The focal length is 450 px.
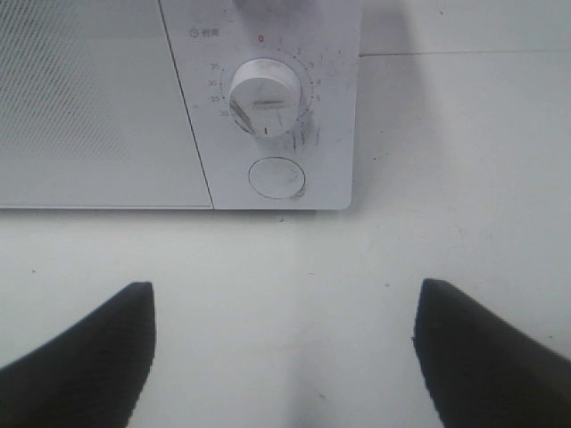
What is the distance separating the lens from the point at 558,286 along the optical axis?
0.854ft

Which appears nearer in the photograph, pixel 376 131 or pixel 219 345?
pixel 219 345

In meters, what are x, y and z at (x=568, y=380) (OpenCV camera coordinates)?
(0.047, 0.030, 0.074)

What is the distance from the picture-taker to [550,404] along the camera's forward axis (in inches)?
2.61

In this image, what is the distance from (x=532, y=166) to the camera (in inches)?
13.32

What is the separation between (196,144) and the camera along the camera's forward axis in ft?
0.874

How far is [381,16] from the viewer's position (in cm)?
54.9

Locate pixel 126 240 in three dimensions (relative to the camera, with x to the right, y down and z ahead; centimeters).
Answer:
(-11.1, 3.0, 31.2)

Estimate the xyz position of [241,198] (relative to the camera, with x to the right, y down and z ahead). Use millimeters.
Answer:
(-29, 1, 293)

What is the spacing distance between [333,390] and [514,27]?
1.534 ft

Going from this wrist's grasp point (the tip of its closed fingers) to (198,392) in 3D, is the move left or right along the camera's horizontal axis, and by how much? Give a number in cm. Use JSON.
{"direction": "left", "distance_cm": 4.5}

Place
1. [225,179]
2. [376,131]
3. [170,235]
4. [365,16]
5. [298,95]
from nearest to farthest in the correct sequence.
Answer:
[298,95] < [225,179] < [170,235] < [376,131] < [365,16]

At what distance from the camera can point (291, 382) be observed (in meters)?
0.231

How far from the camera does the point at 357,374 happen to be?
23.1 centimetres

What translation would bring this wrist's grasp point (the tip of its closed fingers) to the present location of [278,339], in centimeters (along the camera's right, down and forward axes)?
(-0.4, 4.8, 12.9)

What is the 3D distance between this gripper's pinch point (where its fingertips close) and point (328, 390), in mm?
127

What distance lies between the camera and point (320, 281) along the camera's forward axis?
27.5cm

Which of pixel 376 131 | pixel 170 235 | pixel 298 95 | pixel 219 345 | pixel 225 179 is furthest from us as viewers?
pixel 376 131

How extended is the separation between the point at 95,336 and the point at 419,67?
0.440m

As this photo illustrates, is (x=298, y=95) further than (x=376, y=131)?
No

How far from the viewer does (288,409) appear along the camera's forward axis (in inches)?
8.73

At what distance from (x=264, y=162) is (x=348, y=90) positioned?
0.225 ft

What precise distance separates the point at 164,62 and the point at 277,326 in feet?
0.511

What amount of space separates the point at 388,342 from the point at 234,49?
0.173 metres

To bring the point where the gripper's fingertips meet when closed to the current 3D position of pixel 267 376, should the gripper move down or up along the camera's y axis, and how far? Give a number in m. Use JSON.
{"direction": "down", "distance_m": 0.063}

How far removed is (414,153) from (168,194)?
0.638 feet

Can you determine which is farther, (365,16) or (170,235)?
(365,16)
